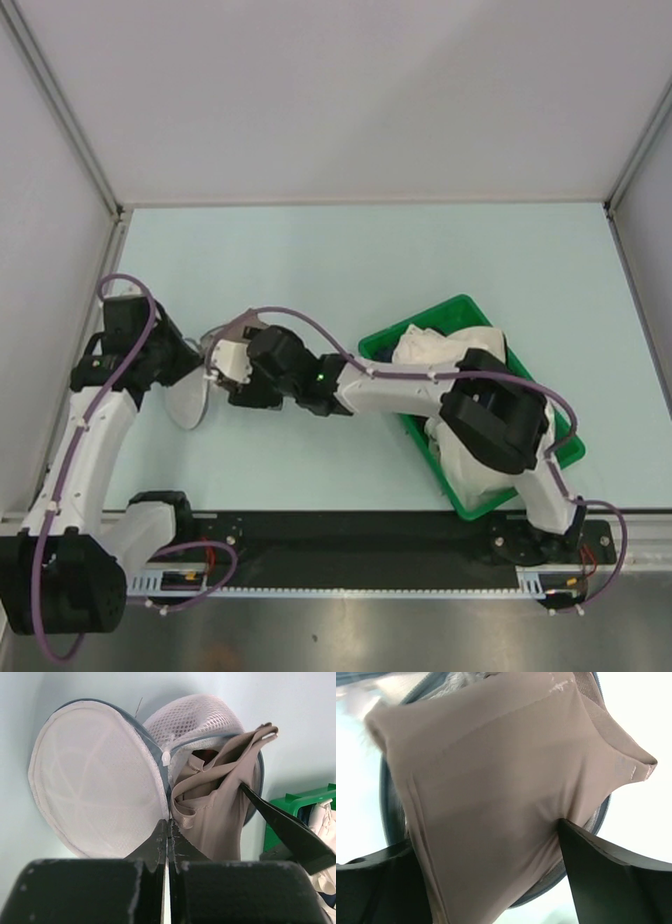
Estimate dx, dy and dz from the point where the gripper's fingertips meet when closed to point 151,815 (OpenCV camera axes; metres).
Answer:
(-0.011, -0.005, 0.003)

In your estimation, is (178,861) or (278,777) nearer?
(178,861)

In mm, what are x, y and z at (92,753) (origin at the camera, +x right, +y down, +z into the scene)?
(-59, -34, 159)

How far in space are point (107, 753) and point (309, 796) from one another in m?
0.356

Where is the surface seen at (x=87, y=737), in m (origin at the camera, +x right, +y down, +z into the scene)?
(-0.062, -0.046, 0.157)

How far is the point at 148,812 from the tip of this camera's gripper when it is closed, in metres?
0.015

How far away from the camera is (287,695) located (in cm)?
34.6

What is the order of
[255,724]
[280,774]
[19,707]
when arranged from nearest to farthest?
[19,707], [255,724], [280,774]

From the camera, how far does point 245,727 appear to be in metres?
0.322

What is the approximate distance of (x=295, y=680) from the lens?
34.6 centimetres

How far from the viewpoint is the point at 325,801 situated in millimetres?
380

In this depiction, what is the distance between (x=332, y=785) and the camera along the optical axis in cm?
44.8

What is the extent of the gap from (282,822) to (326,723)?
367mm

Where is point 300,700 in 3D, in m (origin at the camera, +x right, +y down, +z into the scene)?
(0.239, -0.175, 0.363)

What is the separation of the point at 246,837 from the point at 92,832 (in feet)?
0.981

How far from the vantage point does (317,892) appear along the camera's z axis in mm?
406

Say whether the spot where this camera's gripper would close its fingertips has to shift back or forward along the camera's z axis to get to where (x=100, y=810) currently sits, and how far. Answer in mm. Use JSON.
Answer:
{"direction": "forward", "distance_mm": 22}

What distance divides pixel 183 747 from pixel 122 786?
0.055 metres

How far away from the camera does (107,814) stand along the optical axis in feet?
0.555

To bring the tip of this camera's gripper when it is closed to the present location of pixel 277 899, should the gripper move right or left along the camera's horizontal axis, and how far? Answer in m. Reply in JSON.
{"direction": "right", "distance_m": 0.018}

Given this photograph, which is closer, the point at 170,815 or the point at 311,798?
the point at 170,815

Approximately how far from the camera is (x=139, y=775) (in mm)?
146

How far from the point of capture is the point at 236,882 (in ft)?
0.104

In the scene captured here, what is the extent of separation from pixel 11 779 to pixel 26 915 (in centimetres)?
22.4

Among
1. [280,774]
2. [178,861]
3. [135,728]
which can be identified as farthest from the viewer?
[280,774]

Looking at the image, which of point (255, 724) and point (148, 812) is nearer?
point (148, 812)

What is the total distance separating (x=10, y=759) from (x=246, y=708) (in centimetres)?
31.4
